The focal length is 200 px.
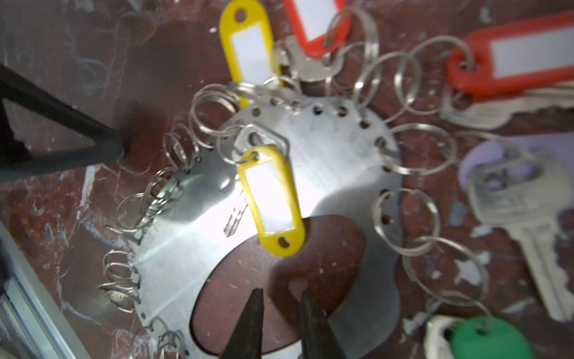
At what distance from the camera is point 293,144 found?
0.089 m

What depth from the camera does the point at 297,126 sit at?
8.7 cm

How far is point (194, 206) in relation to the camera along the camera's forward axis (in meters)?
0.113

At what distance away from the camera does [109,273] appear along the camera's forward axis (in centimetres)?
14.1

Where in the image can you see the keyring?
(336,168)

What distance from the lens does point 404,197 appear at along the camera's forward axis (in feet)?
0.268

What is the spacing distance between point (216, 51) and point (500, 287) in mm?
151

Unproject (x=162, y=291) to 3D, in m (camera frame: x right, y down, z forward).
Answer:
(-0.078, 0.066, 0.125)

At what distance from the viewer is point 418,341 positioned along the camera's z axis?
3.28 inches

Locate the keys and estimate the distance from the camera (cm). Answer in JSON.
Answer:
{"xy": [237, 218], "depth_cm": 10.4}

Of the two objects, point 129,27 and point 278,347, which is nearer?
point 278,347

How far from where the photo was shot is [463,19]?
0.074 meters

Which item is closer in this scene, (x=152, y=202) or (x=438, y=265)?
(x=438, y=265)

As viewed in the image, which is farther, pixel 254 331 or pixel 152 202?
pixel 152 202

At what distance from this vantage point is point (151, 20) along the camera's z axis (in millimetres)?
117

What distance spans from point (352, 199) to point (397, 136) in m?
0.029

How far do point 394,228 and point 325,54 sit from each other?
0.072 meters

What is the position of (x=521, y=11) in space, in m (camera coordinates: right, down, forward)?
(0.076, -0.051, 0.070)

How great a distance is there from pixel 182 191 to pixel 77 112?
71 millimetres
